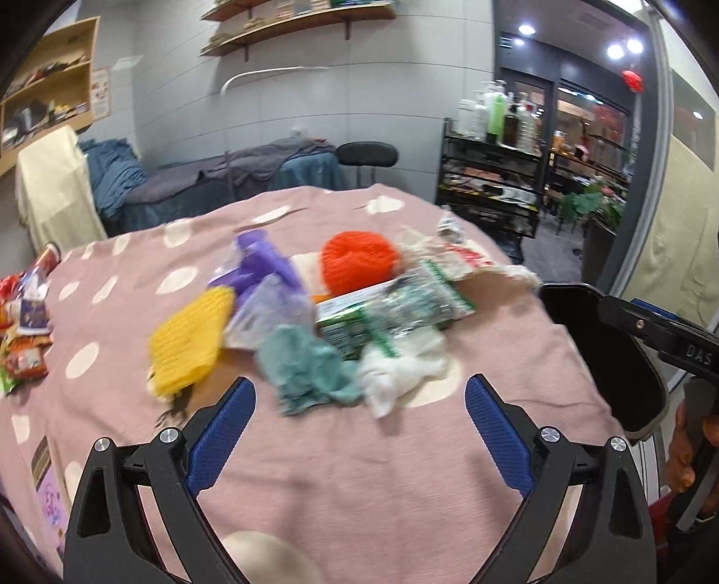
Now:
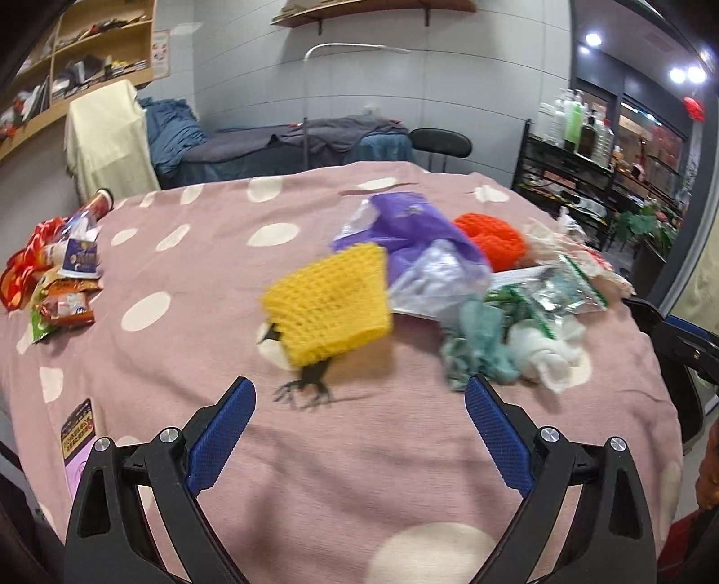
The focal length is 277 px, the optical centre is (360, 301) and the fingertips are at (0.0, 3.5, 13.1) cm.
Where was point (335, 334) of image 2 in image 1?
[180, 372]
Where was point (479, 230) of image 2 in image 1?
[348, 248]
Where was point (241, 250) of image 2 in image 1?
[151, 299]
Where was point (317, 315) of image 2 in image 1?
[174, 356]
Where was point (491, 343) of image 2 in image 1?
[309, 370]
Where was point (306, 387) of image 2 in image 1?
[176, 415]
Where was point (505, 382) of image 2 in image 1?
[347, 404]
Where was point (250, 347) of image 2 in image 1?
[143, 384]
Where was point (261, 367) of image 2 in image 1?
[148, 400]
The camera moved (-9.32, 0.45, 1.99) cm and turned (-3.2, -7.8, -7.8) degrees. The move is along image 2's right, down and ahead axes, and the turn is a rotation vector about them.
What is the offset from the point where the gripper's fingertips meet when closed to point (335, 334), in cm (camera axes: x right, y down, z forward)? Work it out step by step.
Same point in image 1: (180, 372)
Lens distortion: too large to triangulate
Estimated depth ≈ 15.7 cm
Right of the camera = (x - centre x) * depth / focal length = (335 - 360) * 15.7 / 277 = -1.4 cm
Down from the camera = (y - centre y) * depth / focal length = (334 - 301) * 15.7 / 277 = 1.9 cm
From the fingertips = (right, down, depth) - fingertips = (-1.4, 1.9, 15.7) - (0.0, 3.5, 13.1) = (-1.4, -1.6, 2.6) cm
If I closed now, would that point be between the fingertips? no
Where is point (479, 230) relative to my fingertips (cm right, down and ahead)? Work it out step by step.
Same point in image 1: (348, 248)
Lens distortion: too large to triangulate
Estimated depth ≈ 27.8 cm
Right of the camera ≈ 13.0 cm
Down from the camera ≈ -7.9 cm
From the fingertips = (right, down, depth) - fingertips = (13.0, -7.9, 27.8) - (0.0, 3.5, 13.1) = (13.0, -11.4, 14.7) cm
If I closed now, would that point be between the fingertips? no
